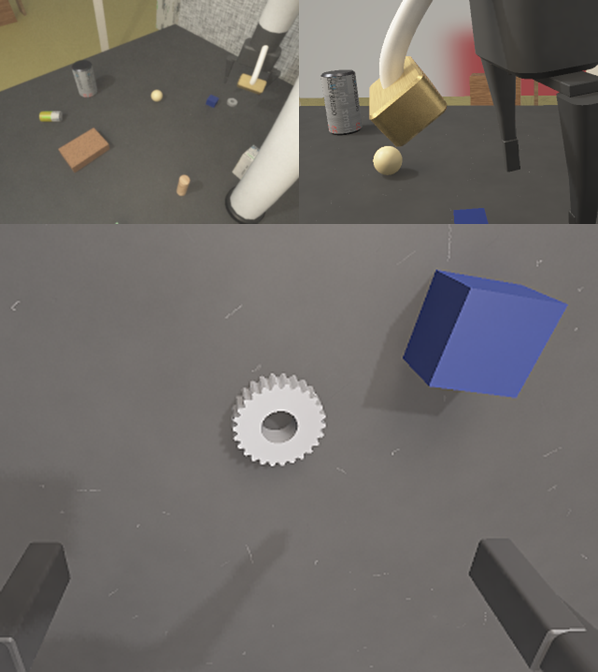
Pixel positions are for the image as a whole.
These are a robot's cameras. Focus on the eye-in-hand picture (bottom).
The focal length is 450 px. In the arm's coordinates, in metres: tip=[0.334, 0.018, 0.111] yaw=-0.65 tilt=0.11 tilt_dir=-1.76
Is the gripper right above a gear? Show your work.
Gear: at (287, 436)
Where the gripper would land: (251, 430)
Error right in the image ≈ 0.014 m
Error up in the image ≈ -0.005 m
Image right, in the arm's axes = (cos(yaw), sin(yaw)) = (cos(-0.65), sin(-0.65)) = (0.796, -0.605)
Image up, in the arm's axes = (-sin(yaw), cos(yaw)) = (0.605, 0.796)
Move = error right * image right + error up * image up = 0.014 * (0.796, -0.605) + (-0.005) * (0.605, 0.796) = (0.008, -0.012) m
New position = tip + move = (0.334, 0.018) + (0.008, -0.012) = (0.342, 0.006) m
Length of the move = sqrt(0.008^2 + (-0.012)^2) = 0.014 m
Lined up (within 0.02 m)? 0.014 < 0.02, so yes
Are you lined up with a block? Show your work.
Block: at (480, 335)
Where the gripper would land: (251, 430)
Error right in the image ≈ 0.068 m
Error up in the image ≈ 0.041 m
Image right, in the arm's axes = (cos(yaw), sin(yaw)) = (cos(-0.65), sin(-0.65)) = (0.796, -0.605)
Image up, in the arm's axes = (-sin(yaw), cos(yaw)) = (0.605, 0.796)
Move = error right * image right + error up * image up = 0.068 * (0.796, -0.605) + 0.041 * (0.605, 0.796) = (0.079, -0.009) m
New position = tip + move = (0.334, 0.018) + (0.079, -0.009) = (0.413, 0.009) m
Length of the move = sqrt(0.079^2 + (-0.009)^2) = 0.080 m
Lined up (within 0.02 m)? 0.080 >= 0.02, so no
